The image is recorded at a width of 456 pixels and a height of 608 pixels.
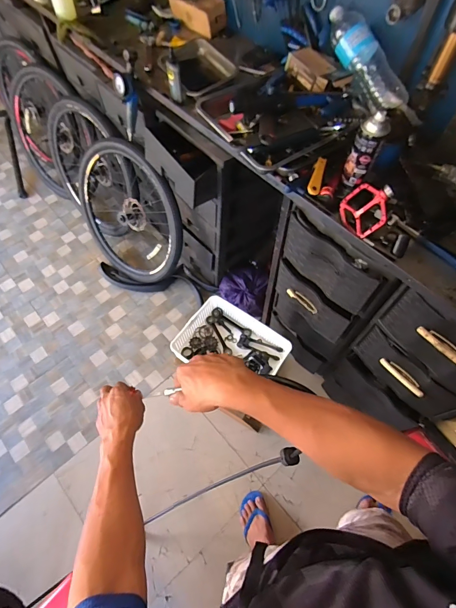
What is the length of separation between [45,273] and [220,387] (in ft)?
5.629

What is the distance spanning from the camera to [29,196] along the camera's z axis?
2089 mm

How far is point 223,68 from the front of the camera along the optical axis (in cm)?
111.3

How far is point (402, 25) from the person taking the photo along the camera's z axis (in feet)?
2.706

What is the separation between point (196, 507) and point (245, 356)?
2.196 feet

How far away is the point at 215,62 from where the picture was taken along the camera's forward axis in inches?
44.48

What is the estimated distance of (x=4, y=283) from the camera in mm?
1782

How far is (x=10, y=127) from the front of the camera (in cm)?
217.3

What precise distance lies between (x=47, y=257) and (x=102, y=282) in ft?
1.230

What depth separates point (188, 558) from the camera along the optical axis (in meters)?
1.199

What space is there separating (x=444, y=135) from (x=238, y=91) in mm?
556

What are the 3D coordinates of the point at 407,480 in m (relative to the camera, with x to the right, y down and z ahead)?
(0.182, 0.180, 0.333)

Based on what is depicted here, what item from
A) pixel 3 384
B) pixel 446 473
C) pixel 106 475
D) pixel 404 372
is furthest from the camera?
pixel 3 384

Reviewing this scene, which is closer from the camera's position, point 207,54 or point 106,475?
point 106,475

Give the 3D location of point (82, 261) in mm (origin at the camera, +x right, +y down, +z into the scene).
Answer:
(-801, -229, 1859)

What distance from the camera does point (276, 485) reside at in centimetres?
131.0

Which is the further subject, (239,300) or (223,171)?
(239,300)

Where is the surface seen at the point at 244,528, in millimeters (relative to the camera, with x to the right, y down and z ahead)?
(60, 833, 1209)

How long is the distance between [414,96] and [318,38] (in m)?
0.323

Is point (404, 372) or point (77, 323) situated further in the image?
point (77, 323)

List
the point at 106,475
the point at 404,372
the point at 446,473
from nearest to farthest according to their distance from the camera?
the point at 446,473 → the point at 106,475 → the point at 404,372

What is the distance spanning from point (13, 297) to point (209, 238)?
109.8 cm

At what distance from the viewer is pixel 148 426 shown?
4.670ft
